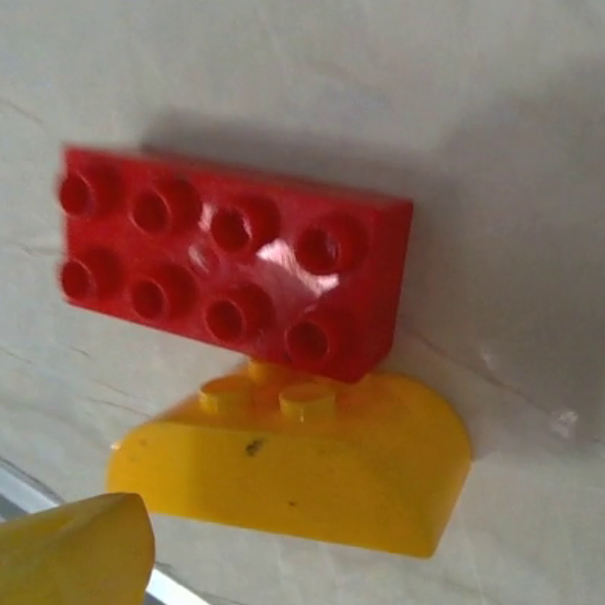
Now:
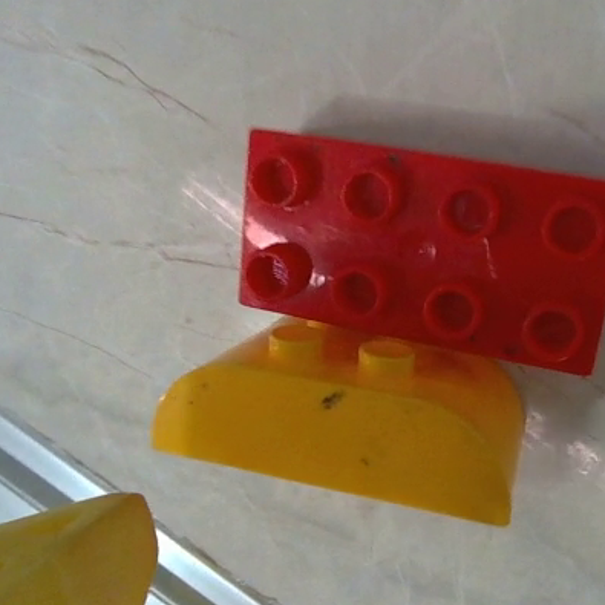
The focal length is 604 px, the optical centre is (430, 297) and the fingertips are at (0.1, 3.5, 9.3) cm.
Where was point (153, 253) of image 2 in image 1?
[17, 248]
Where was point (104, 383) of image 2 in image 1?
out of view
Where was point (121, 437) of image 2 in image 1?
[18, 423]
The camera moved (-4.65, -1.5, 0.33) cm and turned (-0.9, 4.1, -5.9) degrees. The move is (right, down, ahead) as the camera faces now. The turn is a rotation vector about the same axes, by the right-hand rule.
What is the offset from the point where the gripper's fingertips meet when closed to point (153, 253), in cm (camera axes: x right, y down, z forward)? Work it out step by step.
Same point in image 1: (17, 248)
Lens distortion: small
Corrected for the turn = (17, 248) rotated by (0.9, -4.1, 5.9) degrees = (-42, 189)
Shift in x = -42 − 153 = -195 px
Pixels from centre = -42 − 430 = -472 px
Depth = (focal length × move right − pixels from centre × move ahead) ÷ shift = (604 × (-4.65) − (-472) × 0.33) ÷ (-195) = (-2808.6 − (-155.76)) ÷ (-195) = -2652.84 ÷ (-195) = 13.6 cm
Right of the camera = (x − centre x) × depth ÷ focal length = (153 − 430) × 13.6 ÷ 604 = -6.2 cm
Down from the camera = (y − centre y) × depth ÷ focal length = (253 − 297) × 13.6 ÷ 604 = -1.0 cm
From the fingertips = (right, down, depth) − fingertips = (-6.2, -1.0, 13.6) − (0.1, 3.5, 9.3) = (-6.3, -4.5, 4.3) cm
Would the fingertips close on that exact spot? no
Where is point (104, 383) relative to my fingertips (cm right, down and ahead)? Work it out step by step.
Same point in image 1: out of view, so can't triangulate
Depth ≈ 14.3 cm
Right of the camera = (x − centre x) × depth ÷ focal length = (104 − 430) × 14.3 ÷ 604 = -7.7 cm
Down from the camera = (y − centre y) × depth ÷ focal length = (383 − 297) × 14.3 ÷ 604 = 2.0 cm
From the fingertips = (right, down, depth) − fingertips = (-7.7, 2.0, 14.3) − (0.1, 3.5, 9.3) = (-7.8, -1.5, 5.0) cm
Would the fingertips close on that exact spot? no
